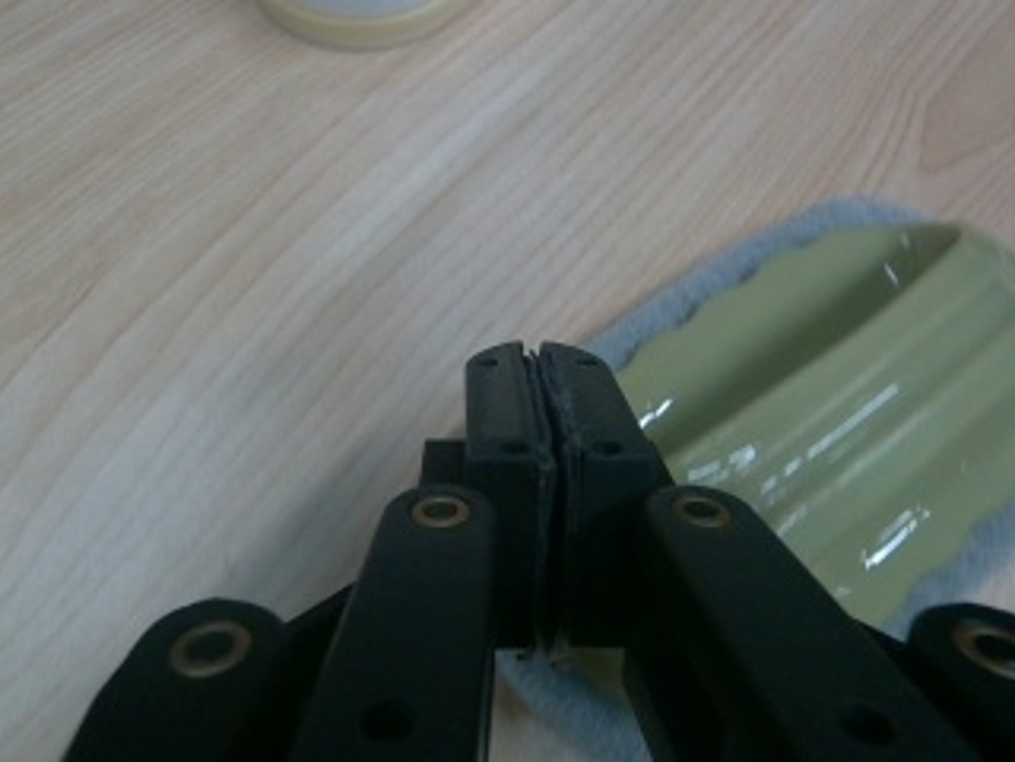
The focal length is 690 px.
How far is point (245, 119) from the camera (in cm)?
18.3
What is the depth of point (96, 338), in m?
0.158
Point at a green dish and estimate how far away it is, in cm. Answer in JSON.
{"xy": [870, 414], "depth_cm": 14.2}
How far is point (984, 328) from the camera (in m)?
0.156
